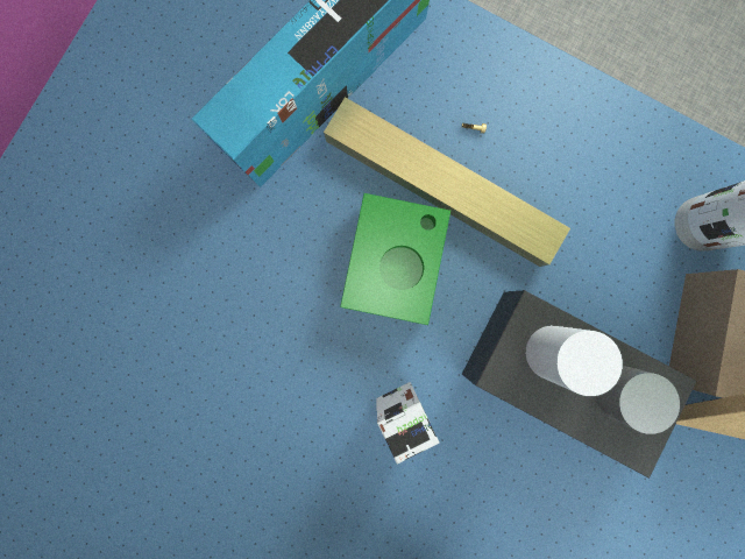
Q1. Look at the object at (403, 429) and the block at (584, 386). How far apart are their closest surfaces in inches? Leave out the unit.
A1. 1.5

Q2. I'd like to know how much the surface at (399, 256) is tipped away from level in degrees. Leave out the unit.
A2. 0

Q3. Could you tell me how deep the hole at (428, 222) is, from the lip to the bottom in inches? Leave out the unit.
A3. 0.5

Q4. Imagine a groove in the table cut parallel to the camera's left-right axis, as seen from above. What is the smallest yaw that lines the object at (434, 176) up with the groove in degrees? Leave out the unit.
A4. 31

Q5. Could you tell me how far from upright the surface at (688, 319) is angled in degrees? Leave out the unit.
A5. 0

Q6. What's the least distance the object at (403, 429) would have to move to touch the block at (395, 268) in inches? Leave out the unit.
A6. 1.9

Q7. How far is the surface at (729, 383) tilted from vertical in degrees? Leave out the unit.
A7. 90

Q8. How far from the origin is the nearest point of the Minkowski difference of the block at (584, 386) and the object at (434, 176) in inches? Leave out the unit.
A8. 1.2

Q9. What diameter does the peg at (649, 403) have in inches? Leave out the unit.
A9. 1.5

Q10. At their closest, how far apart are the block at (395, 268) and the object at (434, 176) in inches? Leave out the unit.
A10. 0.2

